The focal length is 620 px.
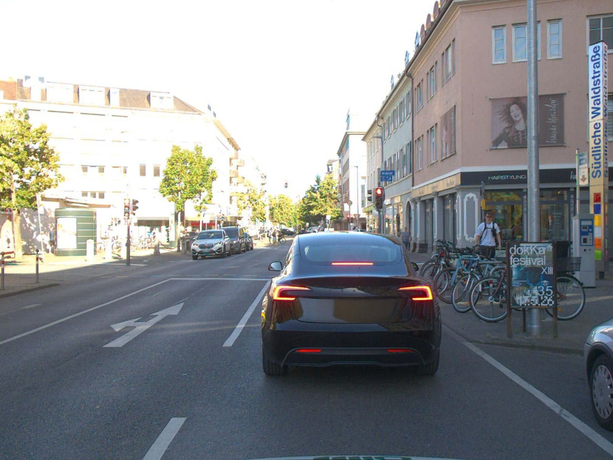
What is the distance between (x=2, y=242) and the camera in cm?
3445

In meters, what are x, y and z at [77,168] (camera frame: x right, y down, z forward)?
(-28.79, -7.39, 79.04)

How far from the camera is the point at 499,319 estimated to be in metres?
9.84

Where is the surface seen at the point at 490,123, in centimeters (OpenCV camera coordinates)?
(805, -445, 2675)

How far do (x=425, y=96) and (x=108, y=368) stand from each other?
102 feet

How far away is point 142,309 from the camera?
12.0m

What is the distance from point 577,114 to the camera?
25.5m

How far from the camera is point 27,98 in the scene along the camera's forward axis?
7911cm

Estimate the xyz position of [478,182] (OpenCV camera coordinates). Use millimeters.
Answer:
(7532, -1989, 26823)

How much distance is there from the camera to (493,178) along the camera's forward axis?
2661cm

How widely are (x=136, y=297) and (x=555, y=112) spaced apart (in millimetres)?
19397

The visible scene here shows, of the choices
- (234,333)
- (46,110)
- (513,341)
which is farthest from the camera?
(46,110)

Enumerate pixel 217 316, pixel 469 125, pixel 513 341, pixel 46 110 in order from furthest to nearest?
pixel 46 110, pixel 469 125, pixel 217 316, pixel 513 341

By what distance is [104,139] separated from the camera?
8040 cm

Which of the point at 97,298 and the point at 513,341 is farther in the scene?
the point at 97,298

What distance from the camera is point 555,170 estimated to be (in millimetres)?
25704

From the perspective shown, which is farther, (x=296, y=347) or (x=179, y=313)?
(x=179, y=313)

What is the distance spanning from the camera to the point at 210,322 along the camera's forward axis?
32.9ft

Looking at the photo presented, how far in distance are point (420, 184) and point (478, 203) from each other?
9.90 m

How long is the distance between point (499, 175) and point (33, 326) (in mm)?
20974

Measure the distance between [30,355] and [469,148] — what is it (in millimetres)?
22529

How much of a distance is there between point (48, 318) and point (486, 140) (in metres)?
20.7

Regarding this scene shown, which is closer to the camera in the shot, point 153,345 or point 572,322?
point 153,345
